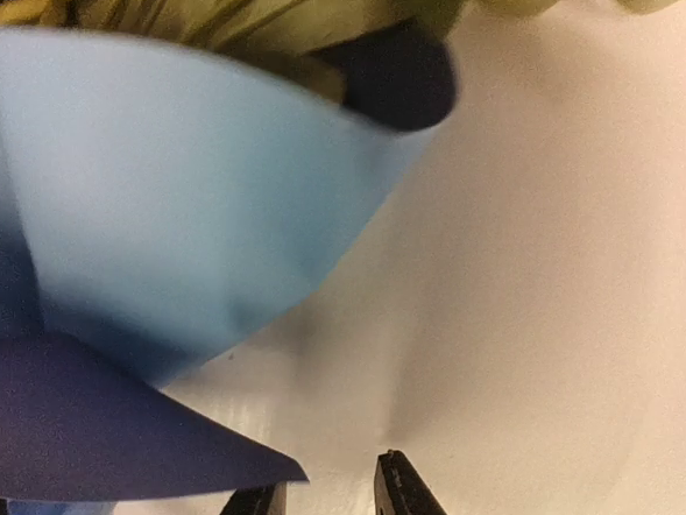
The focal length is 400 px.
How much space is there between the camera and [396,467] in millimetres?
85

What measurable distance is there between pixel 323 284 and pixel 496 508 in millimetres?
82

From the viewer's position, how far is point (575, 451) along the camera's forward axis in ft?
0.29

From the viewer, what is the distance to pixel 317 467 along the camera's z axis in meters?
0.11

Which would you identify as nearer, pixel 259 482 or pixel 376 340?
pixel 259 482

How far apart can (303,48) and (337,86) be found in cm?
1.2

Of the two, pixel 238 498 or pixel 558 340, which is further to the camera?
pixel 558 340

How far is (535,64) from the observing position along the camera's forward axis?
0.289 feet

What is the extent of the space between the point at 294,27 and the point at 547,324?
0.305 ft

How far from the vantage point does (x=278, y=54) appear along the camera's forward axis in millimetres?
86

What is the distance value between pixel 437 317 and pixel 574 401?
4.4cm

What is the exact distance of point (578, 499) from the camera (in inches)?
3.44

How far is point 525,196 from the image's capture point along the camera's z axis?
0.297ft

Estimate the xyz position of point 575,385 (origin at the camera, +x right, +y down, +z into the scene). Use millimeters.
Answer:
(60, 32, 88)

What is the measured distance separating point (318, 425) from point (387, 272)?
0.155ft

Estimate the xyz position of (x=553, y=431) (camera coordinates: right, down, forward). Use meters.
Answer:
(0.056, 0.046, 0.090)

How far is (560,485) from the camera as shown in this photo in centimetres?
8.9

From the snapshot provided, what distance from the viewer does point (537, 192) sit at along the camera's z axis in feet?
0.29

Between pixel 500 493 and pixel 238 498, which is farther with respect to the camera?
pixel 500 493

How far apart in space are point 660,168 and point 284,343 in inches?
4.43

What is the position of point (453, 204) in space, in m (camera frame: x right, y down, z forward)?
(0.027, -0.013, 0.095)
